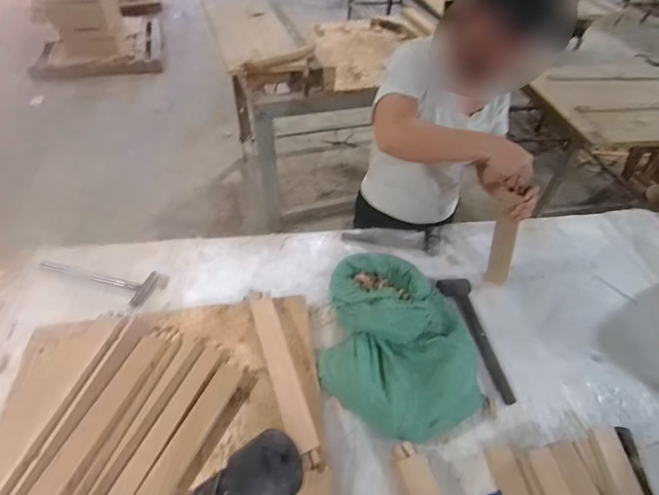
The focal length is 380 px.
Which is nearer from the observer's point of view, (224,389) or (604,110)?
(224,389)

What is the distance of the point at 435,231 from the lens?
44.29 inches

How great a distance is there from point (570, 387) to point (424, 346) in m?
0.357

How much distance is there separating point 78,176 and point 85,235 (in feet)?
1.693

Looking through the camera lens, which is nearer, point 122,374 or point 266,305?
point 122,374

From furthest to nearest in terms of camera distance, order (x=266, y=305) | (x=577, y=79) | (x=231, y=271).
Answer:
(x=577, y=79) > (x=231, y=271) > (x=266, y=305)

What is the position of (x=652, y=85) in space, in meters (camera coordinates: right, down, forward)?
(1.883, -0.939, 2.119)

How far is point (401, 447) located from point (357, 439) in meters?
0.120

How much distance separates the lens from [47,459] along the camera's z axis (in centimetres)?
63.7

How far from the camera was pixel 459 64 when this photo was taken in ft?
2.791

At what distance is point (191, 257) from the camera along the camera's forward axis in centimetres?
104.0

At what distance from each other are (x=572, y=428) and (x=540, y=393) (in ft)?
0.338

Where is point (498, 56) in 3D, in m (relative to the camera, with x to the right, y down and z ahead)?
(0.374, -0.422, 0.823)

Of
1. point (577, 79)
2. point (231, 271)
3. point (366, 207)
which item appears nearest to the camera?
point (231, 271)

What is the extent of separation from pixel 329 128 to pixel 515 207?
2189 millimetres

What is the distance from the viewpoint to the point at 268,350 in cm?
79.3

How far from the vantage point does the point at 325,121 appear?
2768mm

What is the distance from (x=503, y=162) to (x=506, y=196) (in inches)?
4.93

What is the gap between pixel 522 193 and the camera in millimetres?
809

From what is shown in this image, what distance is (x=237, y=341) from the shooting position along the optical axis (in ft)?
2.780

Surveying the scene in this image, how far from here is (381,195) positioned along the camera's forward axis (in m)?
1.121

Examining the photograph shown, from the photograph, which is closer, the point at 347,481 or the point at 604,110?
the point at 347,481

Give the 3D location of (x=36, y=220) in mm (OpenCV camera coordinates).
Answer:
(-1583, -146, 2146)
